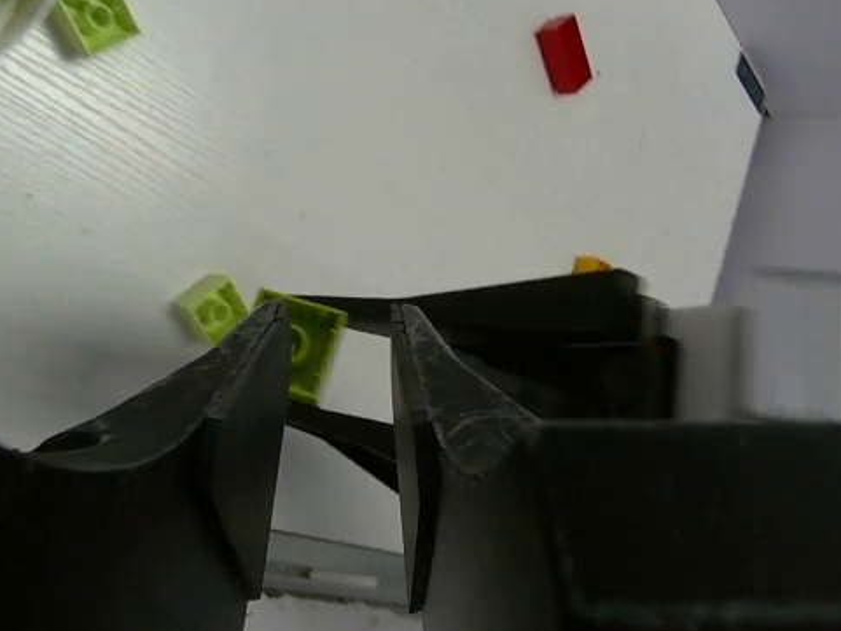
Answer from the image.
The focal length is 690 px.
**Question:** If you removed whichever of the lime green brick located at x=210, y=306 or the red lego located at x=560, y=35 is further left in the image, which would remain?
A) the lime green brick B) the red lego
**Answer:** B) the red lego

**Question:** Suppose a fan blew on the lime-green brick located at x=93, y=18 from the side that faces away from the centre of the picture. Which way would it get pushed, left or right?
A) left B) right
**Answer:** B) right

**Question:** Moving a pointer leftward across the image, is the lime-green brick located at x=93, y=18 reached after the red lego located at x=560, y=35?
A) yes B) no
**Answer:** A) yes

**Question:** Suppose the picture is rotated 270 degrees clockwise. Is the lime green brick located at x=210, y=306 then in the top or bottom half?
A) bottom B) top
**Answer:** A) bottom

